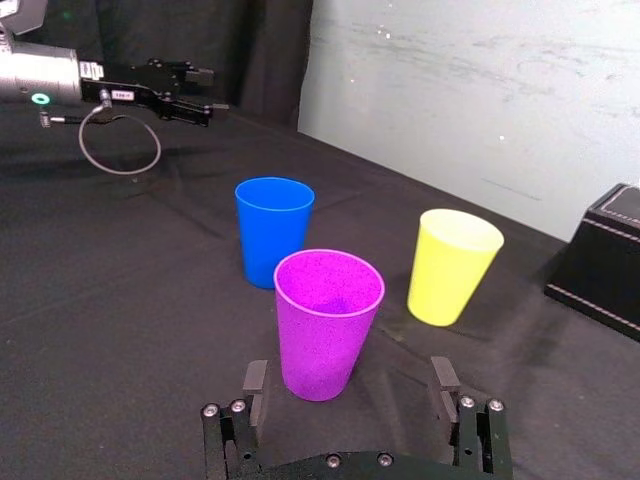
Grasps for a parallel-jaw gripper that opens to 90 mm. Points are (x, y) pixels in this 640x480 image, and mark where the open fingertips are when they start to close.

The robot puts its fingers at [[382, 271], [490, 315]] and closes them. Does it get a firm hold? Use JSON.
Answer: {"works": false, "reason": "misses"}

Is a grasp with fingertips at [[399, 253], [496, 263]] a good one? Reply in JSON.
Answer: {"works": true}

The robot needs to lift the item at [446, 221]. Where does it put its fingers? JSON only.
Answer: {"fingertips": [[399, 244], [503, 278]]}

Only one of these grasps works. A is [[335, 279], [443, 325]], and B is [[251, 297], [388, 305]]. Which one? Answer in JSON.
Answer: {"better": "B", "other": "slips"}

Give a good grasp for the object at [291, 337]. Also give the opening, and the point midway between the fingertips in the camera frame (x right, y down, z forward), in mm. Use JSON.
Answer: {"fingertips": [[254, 306], [392, 330]], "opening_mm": 86, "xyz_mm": [-1, 44, 241]}

